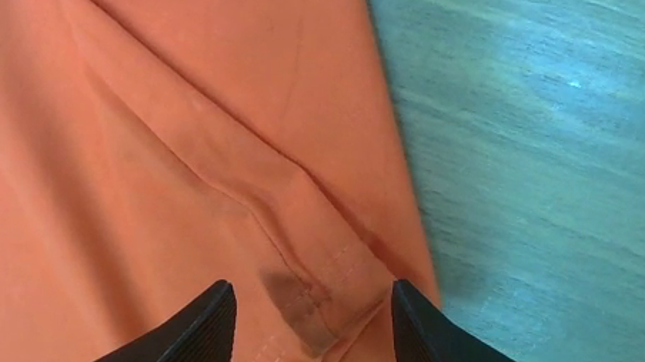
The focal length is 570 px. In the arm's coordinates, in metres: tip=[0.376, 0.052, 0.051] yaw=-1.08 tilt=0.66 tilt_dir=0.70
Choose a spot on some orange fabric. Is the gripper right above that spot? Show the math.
Orange fabric: pixel (133, 110)
Going straight down, the gripper lands at: (326, 265)
Gap right in the image ≈ -0.058 m
Gap up in the image ≈ 0.047 m
Image right, in the arm's axes = (cos(yaw), sin(yaw)) = (cos(-1.08), sin(-1.08)) = (0.471, -0.882)
Image up, in the arm's axes = (-sin(yaw), cos(yaw)) = (0.882, 0.471)
Move = gap right × image right + gap up × image up = -0.058 × (0.471, -0.882) + 0.047 × (0.882, 0.471) = (0.014, 0.073) m
New position = tip + move = (0.376, 0.052) + (0.014, 0.073) = (0.390, 0.125) m
Length of the move = √(0.014² + 0.073²) = 0.074 m
Lined up (within 0.02 m)? 0.074 ≥ 0.02, so no
